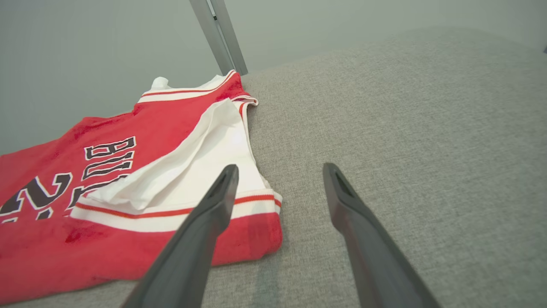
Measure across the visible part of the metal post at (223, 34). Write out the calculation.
Real size: about 7.6 cm
Edge pixels: (207, 40), (234, 31)
Size in pixels = sqrt((234 - 207)^2 + (40 - 31)^2) = 28 px
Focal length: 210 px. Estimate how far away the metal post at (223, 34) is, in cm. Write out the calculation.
Depth = focal length * real size / size in pixels = 210 * 7.6 / 28 = 57.0 cm
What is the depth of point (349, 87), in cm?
22.8
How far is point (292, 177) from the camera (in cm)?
16.1
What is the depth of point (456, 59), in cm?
22.7
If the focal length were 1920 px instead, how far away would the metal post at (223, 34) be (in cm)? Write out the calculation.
Depth = focal length * real size / size in pixels = 1920 * 7.6 / 28 = 521.1 cm
